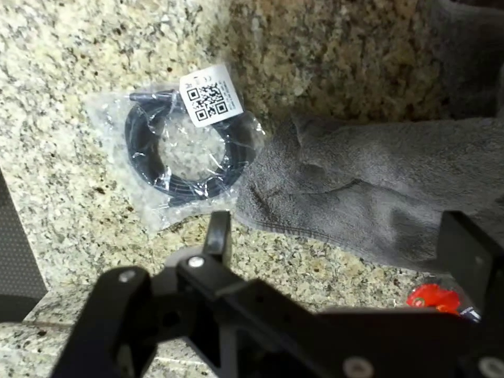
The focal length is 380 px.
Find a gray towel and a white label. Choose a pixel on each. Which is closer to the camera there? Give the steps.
Gray towel: at (400, 162), depth ≈ 29.5 cm
White label: at (211, 96), depth ≈ 36.5 cm
Depths: 29.5 < 36.5
Closer to the camera: gray towel
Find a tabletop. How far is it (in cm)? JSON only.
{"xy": [59, 130], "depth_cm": 44.5}
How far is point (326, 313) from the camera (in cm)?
10.2
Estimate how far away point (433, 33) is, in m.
0.345
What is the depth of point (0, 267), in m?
1.833
